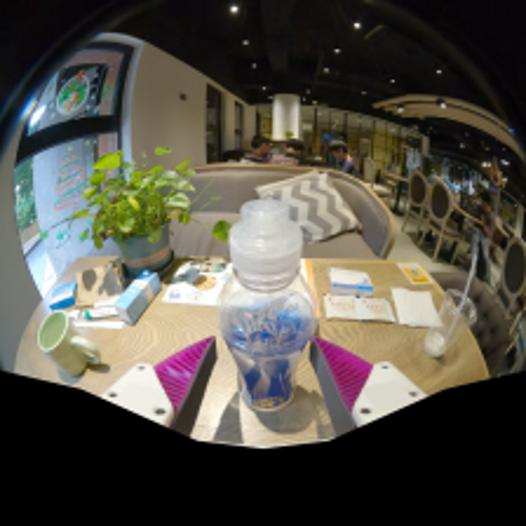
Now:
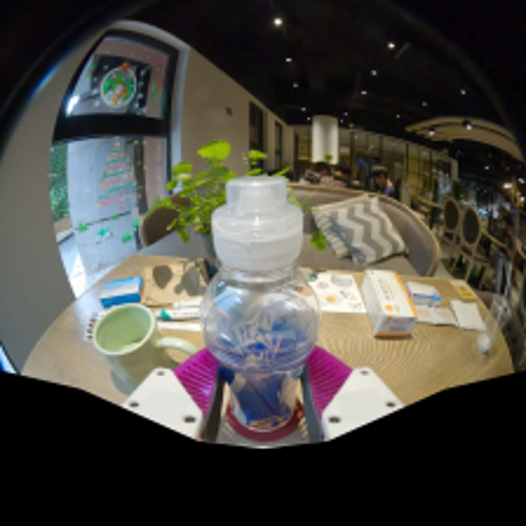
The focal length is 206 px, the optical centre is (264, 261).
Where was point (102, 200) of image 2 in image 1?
[58, 205]
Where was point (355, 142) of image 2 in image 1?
[319, 118]
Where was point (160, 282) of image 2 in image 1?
[88, 285]
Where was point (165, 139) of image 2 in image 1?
[116, 134]
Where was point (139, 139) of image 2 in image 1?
[91, 139]
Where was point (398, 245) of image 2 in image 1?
[348, 221]
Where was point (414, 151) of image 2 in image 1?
[382, 127]
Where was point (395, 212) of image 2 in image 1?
[348, 188]
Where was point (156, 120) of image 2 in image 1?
[107, 117]
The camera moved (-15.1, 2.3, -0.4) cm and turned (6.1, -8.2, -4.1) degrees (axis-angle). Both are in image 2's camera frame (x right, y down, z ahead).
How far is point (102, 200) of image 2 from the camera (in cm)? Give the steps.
In image 1: (58, 205)
Lens distortion: too large to triangulate
Depth by eye ≈ 92.2 cm
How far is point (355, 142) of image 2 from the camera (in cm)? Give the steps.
In image 1: (319, 118)
Lens distortion: too large to triangulate
Depth by eye ≈ 480.9 cm
